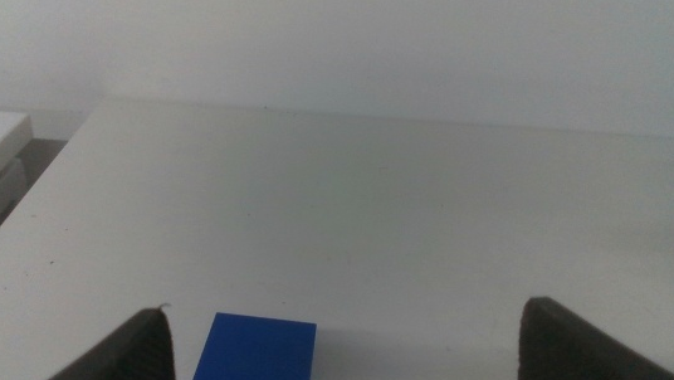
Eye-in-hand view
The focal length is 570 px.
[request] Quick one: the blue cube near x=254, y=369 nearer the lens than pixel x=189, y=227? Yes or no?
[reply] yes
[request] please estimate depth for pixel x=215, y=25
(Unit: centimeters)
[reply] 57.9cm
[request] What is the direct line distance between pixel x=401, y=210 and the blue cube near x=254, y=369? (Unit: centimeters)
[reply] 24.1cm
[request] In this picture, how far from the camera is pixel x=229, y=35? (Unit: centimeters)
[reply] 58.4cm
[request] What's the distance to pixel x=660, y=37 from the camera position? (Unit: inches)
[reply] 22.8in
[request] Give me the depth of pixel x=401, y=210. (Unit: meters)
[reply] 0.470m
